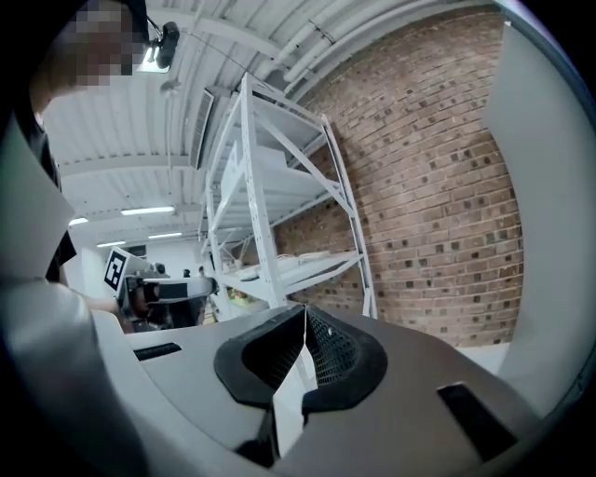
[request] Now find how far the surface at (334, 280) is from the surface at (264, 168).
(A) 0.570 m (B) 0.916 m
[reply] (B) 0.916 m
[request] How much distance separates the camera from the surface at (334, 280)?
(A) 1.058 m (B) 0.557 m (C) 2.010 m (D) 0.293 m
[reply] (A) 1.058 m
[request] The surface at (180, 172) nearer to the lens than the surface at (351, 288)?
(A) Yes (B) No
[reply] (B) No
[request] Compute the depth of the surface at (264, 168) in camera coordinates.
(A) 0.482 m (B) 0.104 m (C) 0.224 m
[reply] (A) 0.482 m
[request] I want to know how far the surface at (231, 260) is from the camera.
(A) 1.234 m (B) 2.537 m (C) 0.600 m
[reply] (B) 2.537 m
[request] How far away from the viewer does the surface at (338, 255) sit?
(A) 1.327 m (B) 0.817 m
[reply] (B) 0.817 m
[request] Depth to the surface at (238, 238), please.
(A) 8.238 m (B) 4.111 m (C) 2.051 m (D) 1.023 m
[reply] (C) 2.051 m
[request] Please compute the straight-line distance between the surface at (351, 288) and the surface at (180, 172).
(A) 0.703 m (B) 3.334 m (C) 1.531 m (D) 7.257 m
[reply] (B) 3.334 m
